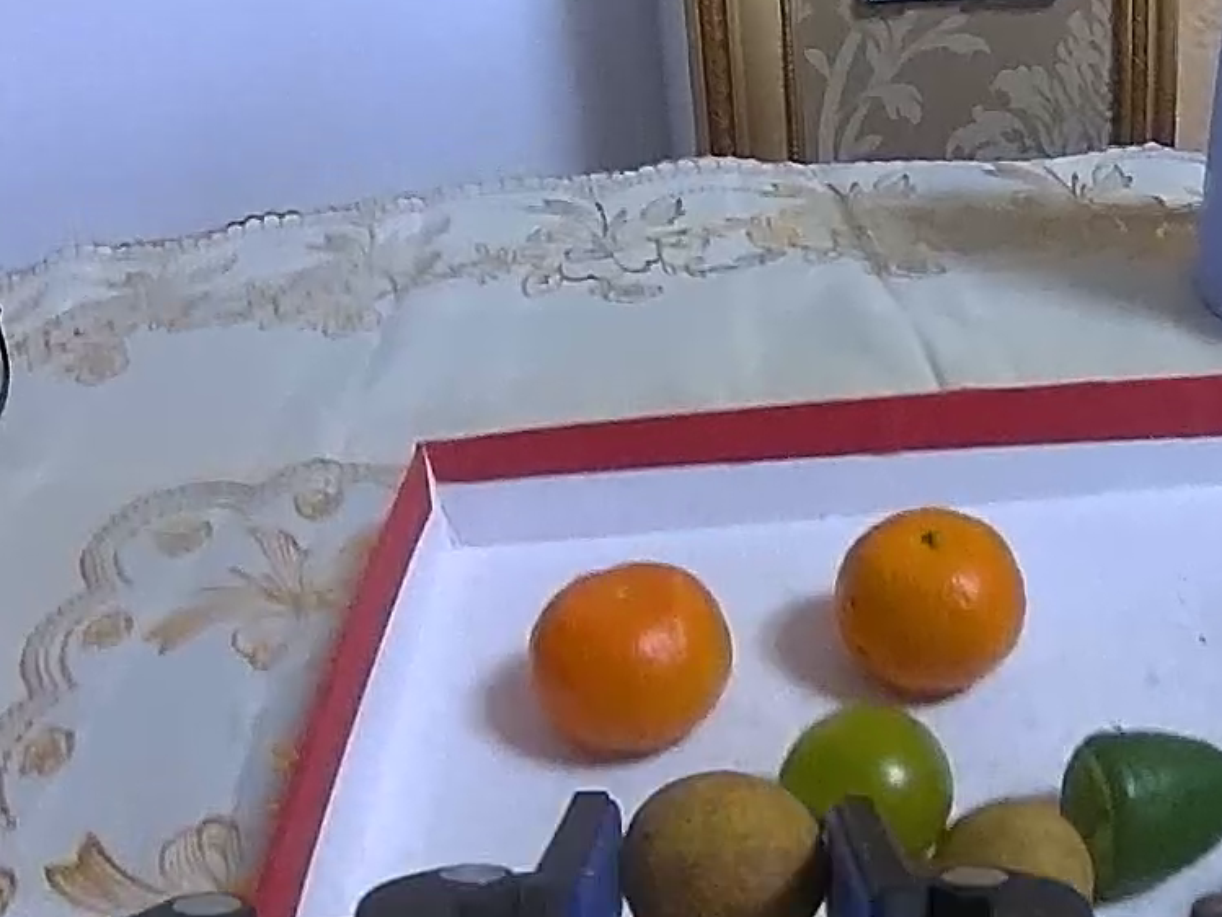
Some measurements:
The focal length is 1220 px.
To slide the red-rimmed white tray at <1203, 534> toward the centre of the photo, which side of it should you push on, left or right? Answer: right
Rotate the picture 90 degrees clockwise: which edge, bottom or top, is the red-rimmed white tray at <1203, 534> now closer to? Answer: bottom
